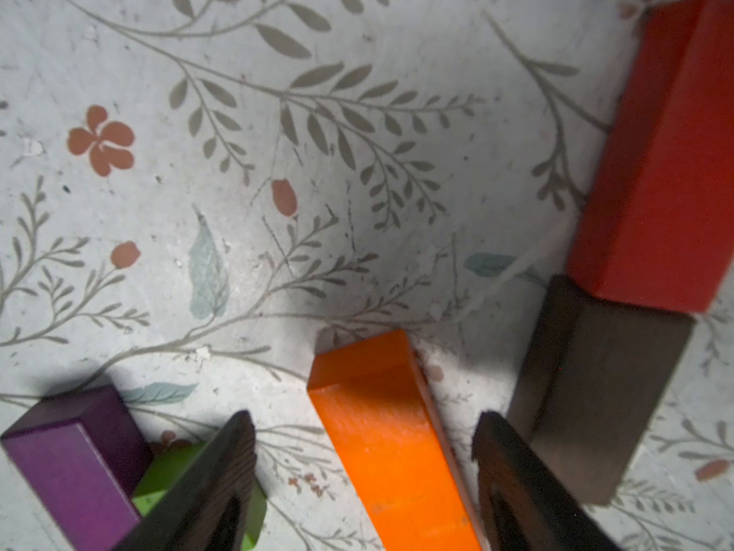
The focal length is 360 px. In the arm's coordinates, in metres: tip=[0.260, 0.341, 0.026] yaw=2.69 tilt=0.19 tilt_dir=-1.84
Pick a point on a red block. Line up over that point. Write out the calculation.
Red block: pixel (696, 154)
Spot straight below the gripper: (373, 420)
Offset right in the image ≈ 0.067 m
Offset up in the image ≈ 0.067 m
Image right, in the arm's axes = (cos(yaw), sin(yaw)) = (cos(2.69), sin(2.69)) = (-0.900, 0.436)
Image up, in the arm's axes = (-sin(yaw), cos(yaw)) = (-0.436, -0.900)
Move = offset right × image right + offset up × image up = 0.067 × (-0.900, 0.436) + 0.067 × (-0.436, -0.900) = (-0.090, -0.031) m
Goal = tip + move = (0.260, 0.341) + (-0.090, -0.031) = (0.170, 0.310) m
Distance to move = √((-0.090)² + (-0.031)²) = 0.095 m
Lined up before moving (within 0.02 m)? 0.095 ≥ 0.02, so no
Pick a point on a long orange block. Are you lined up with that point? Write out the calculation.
Long orange block: pixel (389, 445)
Spot straight below the gripper: (373, 420)
Offset right in the image ≈ 0.004 m
Offset up in the image ≈ -0.008 m
Image right, in the arm's axes = (cos(yaw), sin(yaw)) = (cos(2.69), sin(2.69)) = (-0.900, 0.436)
Image up, in the arm's axes = (-sin(yaw), cos(yaw)) = (-0.436, -0.900)
Move = offset right × image right + offset up × image up = 0.004 × (-0.900, 0.436) + (-0.008) × (-0.436, -0.900) = (0.000, 0.009) m
Goal = tip + move = (0.260, 0.341) + (0.000, 0.009) = (0.260, 0.350) m
Distance to move = √(0.000² + 0.009²) = 0.009 m
Lined up (within 0.02 m)? 0.009 < 0.02, so yes
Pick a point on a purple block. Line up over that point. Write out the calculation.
Purple block: pixel (75, 461)
Spot straight below the gripper: (373, 420)
Offset right in the image ≈ -0.088 m
Offset up in the image ≈ -0.017 m
Image right, in the arm's axes = (cos(yaw), sin(yaw)) = (cos(2.69), sin(2.69)) = (-0.900, 0.436)
Image up, in the arm's axes = (-sin(yaw), cos(yaw)) = (-0.436, -0.900)
Move = offset right × image right + offset up × image up = -0.088 × (-0.900, 0.436) + (-0.017) × (-0.436, -0.900) = (0.087, -0.023) m
Goal = tip + move = (0.260, 0.341) + (0.087, -0.023) = (0.347, 0.318) m
Distance to move = √(0.087² + (-0.023)²) = 0.090 m
Lined up before moving (within 0.02 m)? 0.090 ≥ 0.02, so no
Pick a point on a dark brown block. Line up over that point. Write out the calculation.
Dark brown block: pixel (596, 388)
Spot straight below the gripper: (373, 420)
Offset right in the image ≈ 0.057 m
Offset up in the image ≈ 0.012 m
Image right, in the arm's axes = (cos(yaw), sin(yaw)) = (cos(2.69), sin(2.69)) = (-0.900, 0.436)
Image up, in the arm's axes = (-sin(yaw), cos(yaw)) = (-0.436, -0.900)
Move = offset right × image right + offset up × image up = 0.057 × (-0.900, 0.436) + 0.012 × (-0.436, -0.900) = (-0.057, 0.014) m
Goal = tip + move = (0.260, 0.341) + (-0.057, 0.014) = (0.203, 0.355) m
Distance to move = √((-0.057)² + 0.014²) = 0.059 m
Lined up before moving (within 0.02 m)? 0.059 ≥ 0.02, so no
